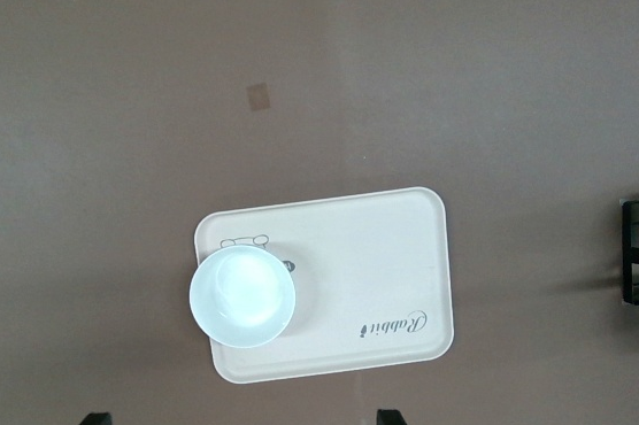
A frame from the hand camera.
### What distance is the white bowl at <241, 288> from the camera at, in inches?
About 21 inches

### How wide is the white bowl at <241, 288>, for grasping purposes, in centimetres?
About 12 centimetres

